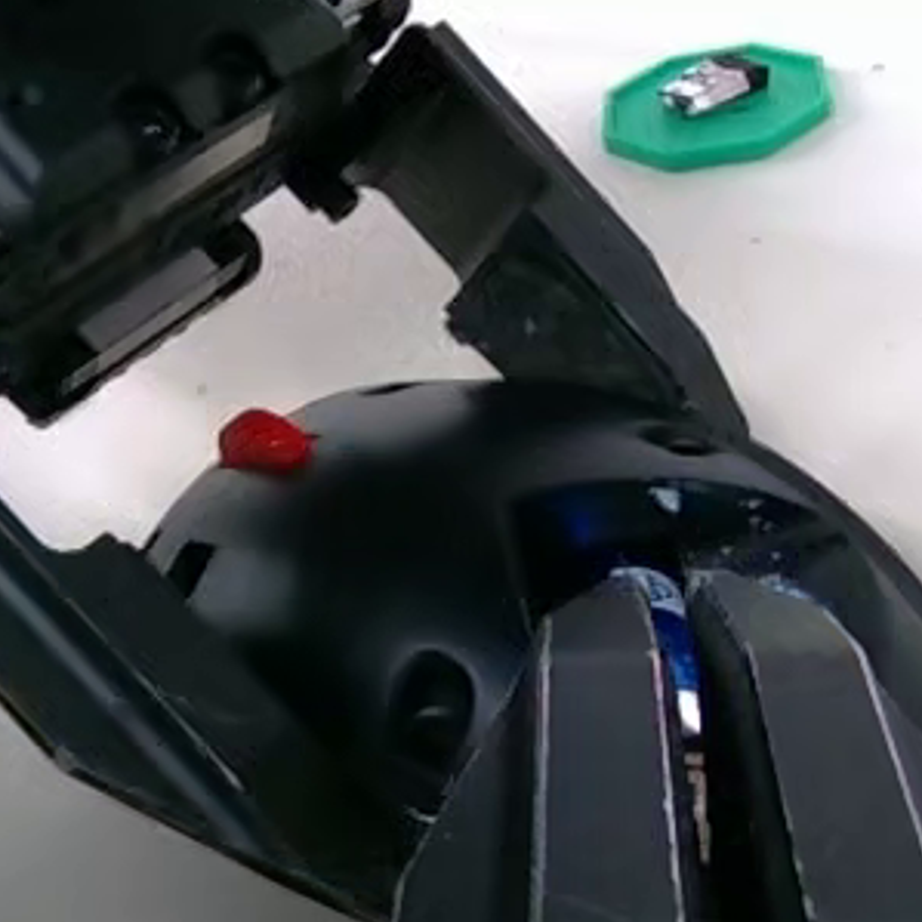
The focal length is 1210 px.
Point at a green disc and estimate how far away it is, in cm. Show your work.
Location: (646, 131)
Edges: (605, 123), (831, 89)
Size in the image = √((831 − 605)² + (123 − 89)²) = 229 px
Actual size ≈ 4.4 cm
Distance = focal length × actual size / size in the image = 1210 × 4.4 / 229 = 23.2 cm
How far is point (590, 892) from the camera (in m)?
0.060
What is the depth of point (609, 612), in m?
0.088
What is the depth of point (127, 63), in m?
0.116
